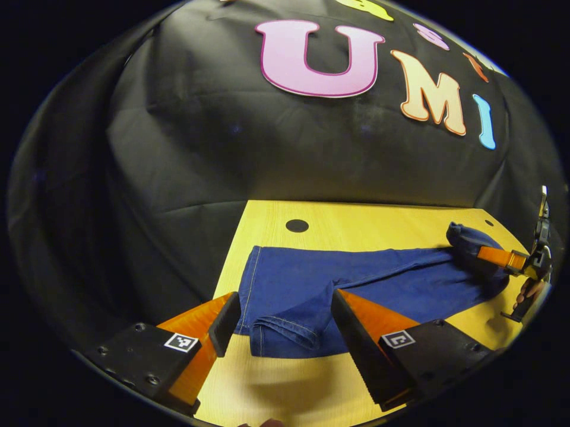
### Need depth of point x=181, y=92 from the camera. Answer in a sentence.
Point x=181, y=92 appears at a camera distance of 32.8 centimeters.

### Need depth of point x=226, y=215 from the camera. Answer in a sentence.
Point x=226, y=215 appears at a camera distance of 56.9 centimeters.

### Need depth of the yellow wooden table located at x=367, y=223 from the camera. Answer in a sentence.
The yellow wooden table located at x=367, y=223 appears at a camera distance of 47.0 centimeters.

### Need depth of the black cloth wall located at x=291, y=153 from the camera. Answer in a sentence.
The black cloth wall located at x=291, y=153 appears at a camera distance of 46.3 centimeters.

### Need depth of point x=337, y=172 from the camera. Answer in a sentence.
Point x=337, y=172 appears at a camera distance of 49.6 centimeters.

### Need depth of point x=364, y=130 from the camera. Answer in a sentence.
Point x=364, y=130 appears at a camera distance of 41.5 centimeters.

